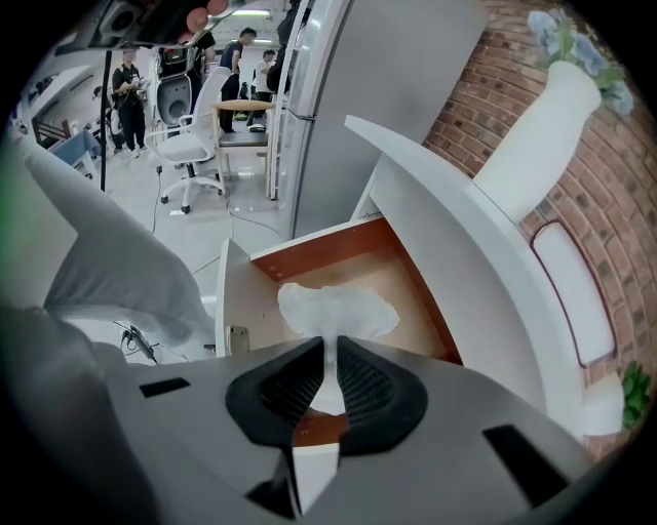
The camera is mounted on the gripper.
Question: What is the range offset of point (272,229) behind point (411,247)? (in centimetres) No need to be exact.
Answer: 80

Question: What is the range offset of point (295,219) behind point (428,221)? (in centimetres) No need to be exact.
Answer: 63

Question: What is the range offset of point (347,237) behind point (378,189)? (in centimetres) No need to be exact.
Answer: 7

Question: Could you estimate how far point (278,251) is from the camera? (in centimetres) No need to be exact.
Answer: 25

